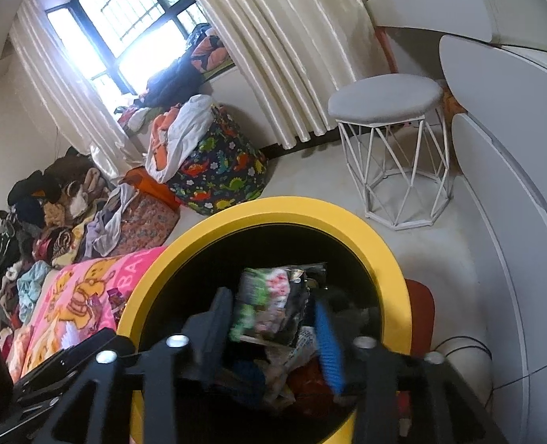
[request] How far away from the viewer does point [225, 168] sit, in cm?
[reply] It's about 114.0 centimeters away.
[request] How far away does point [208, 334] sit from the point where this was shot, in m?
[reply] I'd say 0.080 meters.
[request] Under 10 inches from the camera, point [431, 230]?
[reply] no
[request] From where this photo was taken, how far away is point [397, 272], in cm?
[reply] Somewhere near 14.1 centimeters.
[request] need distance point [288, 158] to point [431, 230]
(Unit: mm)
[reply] It comes to 953 millimeters.
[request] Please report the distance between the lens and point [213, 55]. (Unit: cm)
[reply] The depth is 107.3 centimeters.
